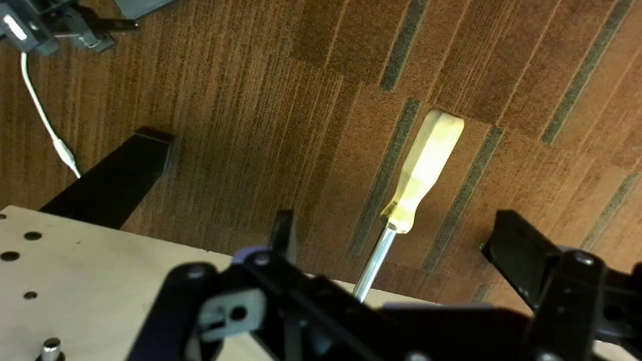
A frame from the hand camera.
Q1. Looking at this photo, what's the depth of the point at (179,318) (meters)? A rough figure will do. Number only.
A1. 0.09

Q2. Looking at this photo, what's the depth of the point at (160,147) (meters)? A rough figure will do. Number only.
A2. 1.07

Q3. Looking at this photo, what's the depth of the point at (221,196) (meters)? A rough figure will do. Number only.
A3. 1.23

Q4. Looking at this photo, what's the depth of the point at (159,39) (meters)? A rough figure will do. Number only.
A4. 1.02

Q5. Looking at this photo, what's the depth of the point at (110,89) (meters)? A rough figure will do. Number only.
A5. 1.07

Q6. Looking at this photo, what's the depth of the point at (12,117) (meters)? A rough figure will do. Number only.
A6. 1.07

